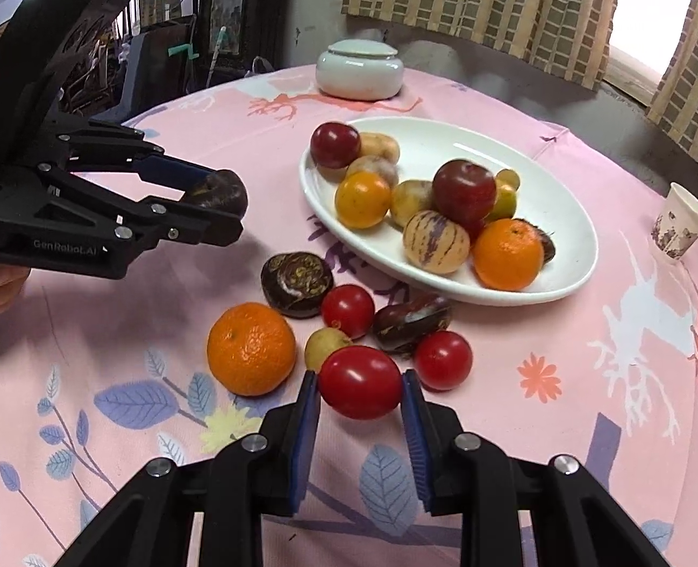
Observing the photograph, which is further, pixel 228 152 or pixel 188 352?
pixel 228 152

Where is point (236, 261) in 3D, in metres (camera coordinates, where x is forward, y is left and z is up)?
(0.217, 0.077, 0.015)

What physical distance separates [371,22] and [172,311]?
1.30 metres

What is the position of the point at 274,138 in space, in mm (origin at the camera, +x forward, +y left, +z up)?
(336, 83, 161)

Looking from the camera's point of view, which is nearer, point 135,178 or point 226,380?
point 226,380

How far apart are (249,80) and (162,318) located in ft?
1.51

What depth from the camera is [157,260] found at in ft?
0.70

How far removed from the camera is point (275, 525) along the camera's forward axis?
0.12 m

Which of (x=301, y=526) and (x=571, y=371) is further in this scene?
(x=571, y=371)

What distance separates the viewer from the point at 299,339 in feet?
0.60

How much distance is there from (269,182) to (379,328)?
18.2 centimetres

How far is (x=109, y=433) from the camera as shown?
12.9 centimetres

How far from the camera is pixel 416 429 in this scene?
85 millimetres

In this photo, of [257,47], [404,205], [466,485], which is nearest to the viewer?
[466,485]

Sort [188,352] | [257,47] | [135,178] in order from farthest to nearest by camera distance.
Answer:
[257,47] → [135,178] → [188,352]

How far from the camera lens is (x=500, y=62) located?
2.605 ft

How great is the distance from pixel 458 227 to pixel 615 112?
3.137 ft

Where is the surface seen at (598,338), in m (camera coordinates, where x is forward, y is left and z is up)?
(0.191, -0.183, -0.039)

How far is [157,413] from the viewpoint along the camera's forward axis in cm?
14.3

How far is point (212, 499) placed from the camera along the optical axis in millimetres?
53

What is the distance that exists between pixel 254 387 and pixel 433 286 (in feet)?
0.34

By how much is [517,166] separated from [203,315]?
0.33 metres

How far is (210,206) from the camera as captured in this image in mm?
156
